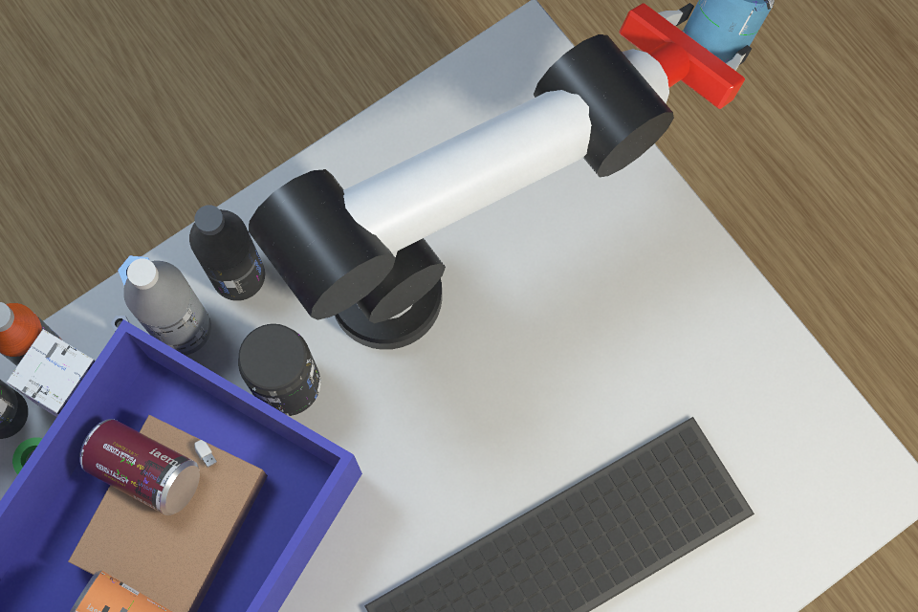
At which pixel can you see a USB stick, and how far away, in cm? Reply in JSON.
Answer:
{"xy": [205, 453], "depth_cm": 158.1}

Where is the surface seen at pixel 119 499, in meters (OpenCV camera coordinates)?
(-0.381, 0.217, 1.580)

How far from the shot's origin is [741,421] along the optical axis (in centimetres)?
164.5

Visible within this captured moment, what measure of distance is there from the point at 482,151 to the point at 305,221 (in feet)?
0.638

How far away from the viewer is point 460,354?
5.484 ft

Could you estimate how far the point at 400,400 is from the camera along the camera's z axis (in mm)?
1656

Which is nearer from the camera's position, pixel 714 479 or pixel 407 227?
pixel 407 227

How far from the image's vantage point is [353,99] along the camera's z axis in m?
2.608

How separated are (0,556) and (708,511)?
79.2 centimetres

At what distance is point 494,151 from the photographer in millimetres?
1415

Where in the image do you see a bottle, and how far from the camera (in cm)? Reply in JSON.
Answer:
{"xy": [166, 305], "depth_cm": 152.0}

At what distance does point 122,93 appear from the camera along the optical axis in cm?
261.7

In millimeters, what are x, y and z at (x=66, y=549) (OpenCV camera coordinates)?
(-447, 277, 1608)

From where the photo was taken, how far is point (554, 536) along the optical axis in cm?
159.2

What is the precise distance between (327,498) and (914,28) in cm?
167.0

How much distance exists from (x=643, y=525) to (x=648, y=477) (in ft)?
0.183

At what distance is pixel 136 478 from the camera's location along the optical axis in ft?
5.028

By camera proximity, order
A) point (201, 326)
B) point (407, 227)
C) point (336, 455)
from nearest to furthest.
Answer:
point (407, 227), point (336, 455), point (201, 326)

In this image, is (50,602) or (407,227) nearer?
(407,227)
